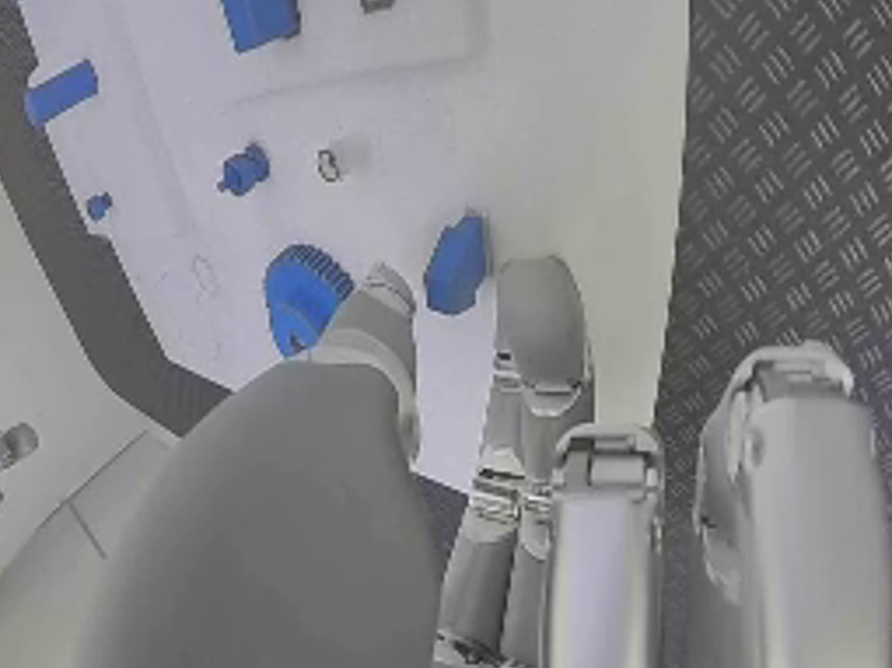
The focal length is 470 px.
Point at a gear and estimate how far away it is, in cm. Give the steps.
Location: (306, 295)
Endpoints: (273, 333), (324, 253)
Span in the image = √((324 − 273)² + (333 − 253)²) = 95 px
Actual span ≈ 3.9 cm
Distance = focal length × actual span / span in the image = 470 × 3.9 / 95 = 19.3 cm
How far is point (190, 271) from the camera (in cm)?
26.7
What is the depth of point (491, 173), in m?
0.13
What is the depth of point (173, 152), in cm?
20.7
